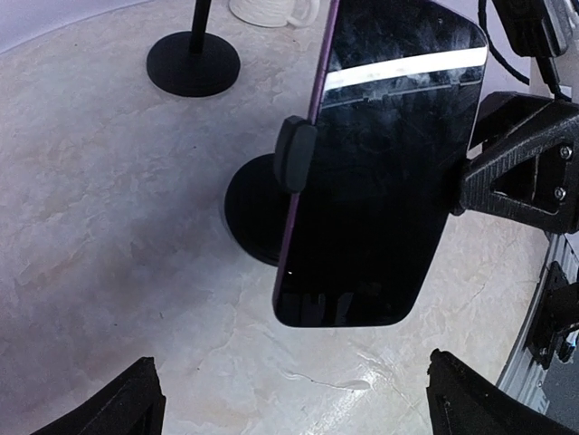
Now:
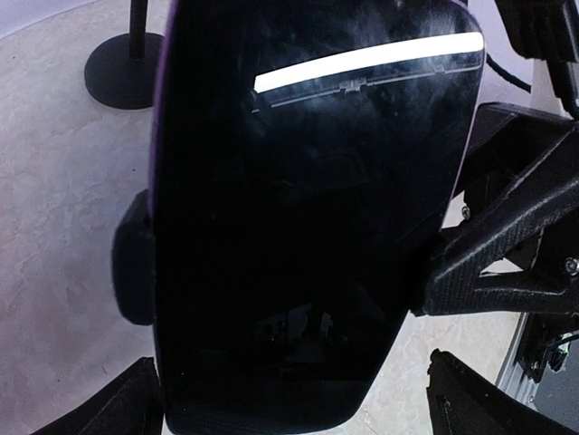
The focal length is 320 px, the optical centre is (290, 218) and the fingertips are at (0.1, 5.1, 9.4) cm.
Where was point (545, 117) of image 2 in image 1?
[535, 97]
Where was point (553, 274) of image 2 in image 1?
[547, 200]
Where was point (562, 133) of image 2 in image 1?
[545, 104]
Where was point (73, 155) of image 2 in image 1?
[139, 131]
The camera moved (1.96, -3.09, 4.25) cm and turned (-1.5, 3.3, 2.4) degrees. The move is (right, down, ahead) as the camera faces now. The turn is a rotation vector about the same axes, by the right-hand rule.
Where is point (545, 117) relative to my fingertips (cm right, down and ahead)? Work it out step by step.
Match in image 1: (535, 97)
Lens distortion: too large to triangulate
Estimated depth ≈ 8.9 cm
Right of the camera ≈ 9.6 cm
Down from the camera ≈ -3.8 cm
From the fingertips = (right, down, depth) - fingertips = (9.6, -3.8, 8.9) - (0.1, 5.1, 9.4) = (9.5, -8.9, -0.5) cm
Between the fingers? no
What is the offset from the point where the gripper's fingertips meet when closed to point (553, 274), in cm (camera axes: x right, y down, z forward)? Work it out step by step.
Match in image 1: (547, 200)
Lens distortion: too large to triangulate
Estimated depth ≈ 8.6 cm
Right of the camera ≈ 9.4 cm
Down from the camera ≈ 2.0 cm
From the fingertips = (right, down, depth) - fingertips = (9.4, 2.0, 8.6) - (0.1, 5.1, 9.4) = (9.3, -3.1, -0.8) cm
Between the fingers? no
